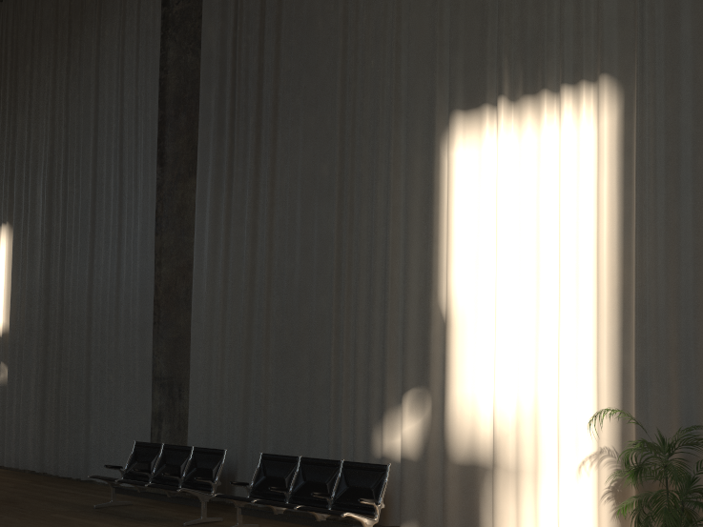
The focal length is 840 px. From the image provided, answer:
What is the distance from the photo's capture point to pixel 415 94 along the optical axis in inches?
366

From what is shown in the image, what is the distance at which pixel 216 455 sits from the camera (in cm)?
958

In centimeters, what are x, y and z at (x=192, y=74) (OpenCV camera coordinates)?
(-227, -267, 1223)

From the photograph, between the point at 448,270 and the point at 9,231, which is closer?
the point at 448,270

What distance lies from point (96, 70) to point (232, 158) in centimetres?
380

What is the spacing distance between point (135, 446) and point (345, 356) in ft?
10.7

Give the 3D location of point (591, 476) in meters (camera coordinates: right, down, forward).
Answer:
(2.16, 1.91, 7.46)

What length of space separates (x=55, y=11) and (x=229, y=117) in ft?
17.4

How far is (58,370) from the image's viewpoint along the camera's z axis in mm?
13405

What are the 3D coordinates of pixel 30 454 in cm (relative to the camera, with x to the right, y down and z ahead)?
(-544, 321, 1373)

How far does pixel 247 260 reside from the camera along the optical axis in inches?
420

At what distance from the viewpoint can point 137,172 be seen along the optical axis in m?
12.6

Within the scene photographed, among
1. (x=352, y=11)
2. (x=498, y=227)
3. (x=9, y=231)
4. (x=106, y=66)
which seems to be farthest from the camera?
(x=9, y=231)

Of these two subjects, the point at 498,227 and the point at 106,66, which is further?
the point at 106,66

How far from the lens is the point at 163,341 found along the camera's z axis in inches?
471

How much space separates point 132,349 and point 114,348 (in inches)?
15.5

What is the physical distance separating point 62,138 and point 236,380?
5.97 metres

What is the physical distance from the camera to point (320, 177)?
10.1m

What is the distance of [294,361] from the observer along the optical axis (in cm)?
999

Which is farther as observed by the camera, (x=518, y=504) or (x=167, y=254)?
(x=167, y=254)

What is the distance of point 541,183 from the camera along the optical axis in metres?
8.15

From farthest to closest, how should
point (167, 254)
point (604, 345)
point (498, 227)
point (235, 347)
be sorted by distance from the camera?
point (167, 254), point (235, 347), point (498, 227), point (604, 345)

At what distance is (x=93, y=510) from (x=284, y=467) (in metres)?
2.83
